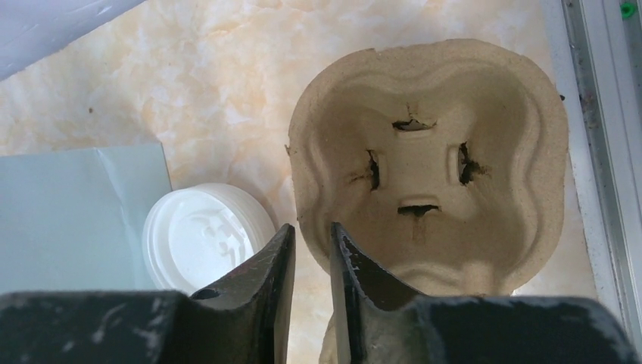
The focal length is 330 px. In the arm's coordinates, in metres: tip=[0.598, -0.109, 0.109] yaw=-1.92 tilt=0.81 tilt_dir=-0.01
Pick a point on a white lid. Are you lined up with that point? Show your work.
White lid: pixel (208, 227)
Going straight down, the gripper lands at: (312, 229)
Error right in the image ≈ -0.094 m
Error up in the image ≈ -0.019 m
Image right, in the arm's axes = (cos(yaw), sin(yaw)) = (cos(-1.92), sin(-1.92)) = (-0.342, -0.940)
Image up, in the arm's axes = (-sin(yaw), cos(yaw)) = (0.940, -0.342)
Move = error right × image right + error up × image up = -0.094 × (-0.342, -0.940) + (-0.019) × (0.940, -0.342) = (0.014, 0.095) m
Target = tip + move = (0.598, -0.109) + (0.014, 0.095) = (0.612, -0.014) m
Length of the move = √(0.014² + 0.095²) = 0.096 m
Lined up (within 0.02 m)? 0.096 ≥ 0.02, so no
